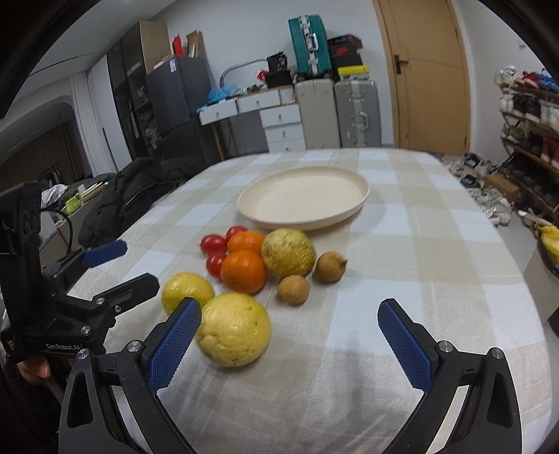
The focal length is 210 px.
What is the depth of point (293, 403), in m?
0.112
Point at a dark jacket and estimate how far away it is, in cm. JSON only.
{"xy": [129, 196], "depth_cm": 64.9}
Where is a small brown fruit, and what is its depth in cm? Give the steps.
Position in the image: (293, 289)
Opposite edges: (280, 282), (307, 296)
Size in pixels = sqrt((307 - 280)^2 + (296 - 282)^2) = 30 px
Physical size ≈ 2.6 cm
Depth = focal length * physical size / size in pixels = 210 * 2.6 / 30 = 18.2 cm
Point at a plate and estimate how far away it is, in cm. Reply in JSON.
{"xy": [313, 197], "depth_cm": 32.4}
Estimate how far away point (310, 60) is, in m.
1.280
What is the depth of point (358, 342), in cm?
14.0
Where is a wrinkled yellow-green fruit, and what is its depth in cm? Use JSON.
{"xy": [233, 335], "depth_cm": 12.0}
